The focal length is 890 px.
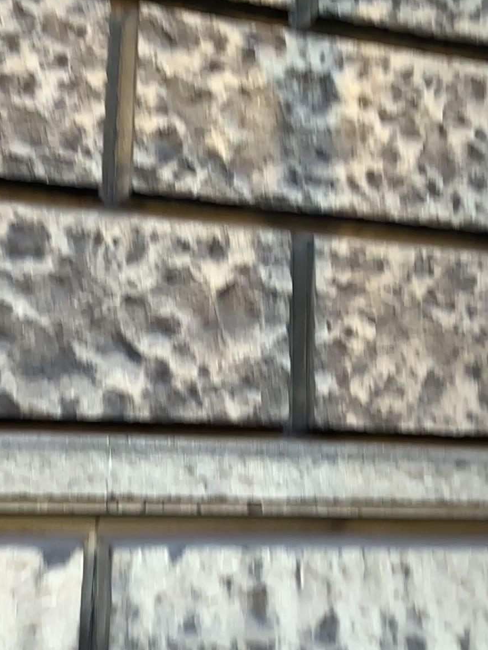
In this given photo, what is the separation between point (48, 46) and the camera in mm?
1958

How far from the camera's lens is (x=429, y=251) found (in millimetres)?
2192

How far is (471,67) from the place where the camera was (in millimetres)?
2318

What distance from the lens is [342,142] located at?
84.4 inches

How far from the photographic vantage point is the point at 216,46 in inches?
81.8

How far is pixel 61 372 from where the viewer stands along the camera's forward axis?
6.08 ft

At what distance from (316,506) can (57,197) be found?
0.89 metres

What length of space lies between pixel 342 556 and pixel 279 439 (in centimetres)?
29

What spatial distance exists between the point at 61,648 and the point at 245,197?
1.04 m

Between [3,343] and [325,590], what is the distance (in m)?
0.87

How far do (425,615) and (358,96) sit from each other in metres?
1.23

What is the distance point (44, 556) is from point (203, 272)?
69cm

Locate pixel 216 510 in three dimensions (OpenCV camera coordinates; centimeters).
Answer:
(-6, 39, 190)

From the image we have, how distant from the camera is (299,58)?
2144mm

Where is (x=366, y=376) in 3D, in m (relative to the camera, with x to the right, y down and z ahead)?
(0.28, 0.12, 2.08)

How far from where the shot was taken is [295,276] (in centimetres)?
206

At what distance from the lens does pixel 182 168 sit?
6.62 ft

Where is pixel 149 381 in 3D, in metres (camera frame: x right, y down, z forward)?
(-0.20, 0.12, 1.91)
